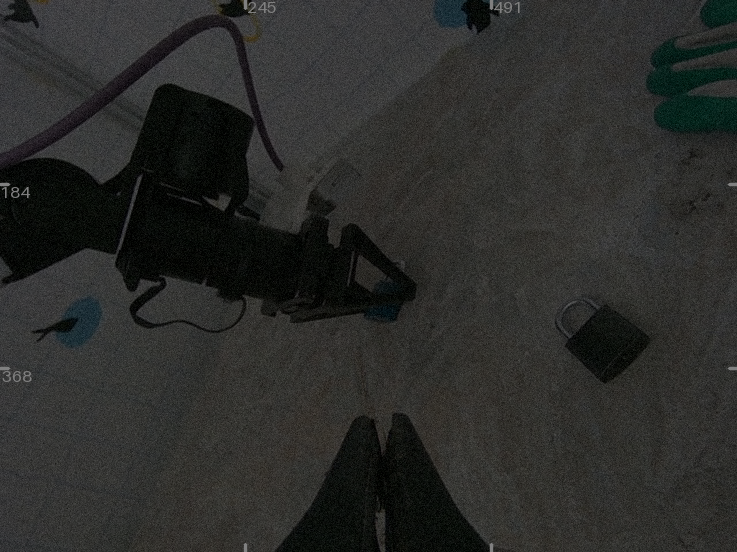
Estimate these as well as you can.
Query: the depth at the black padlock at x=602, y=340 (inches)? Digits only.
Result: 9.0
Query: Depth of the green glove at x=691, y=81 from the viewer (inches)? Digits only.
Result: 9.8
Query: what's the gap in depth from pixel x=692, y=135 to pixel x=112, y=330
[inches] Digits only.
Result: 18.7
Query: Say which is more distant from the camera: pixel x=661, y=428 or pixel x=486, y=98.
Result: pixel x=486, y=98
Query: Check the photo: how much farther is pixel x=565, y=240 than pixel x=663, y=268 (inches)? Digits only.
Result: 2.3
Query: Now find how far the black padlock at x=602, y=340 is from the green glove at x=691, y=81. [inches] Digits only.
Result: 6.1
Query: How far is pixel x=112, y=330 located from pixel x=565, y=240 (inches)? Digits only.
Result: 28.1
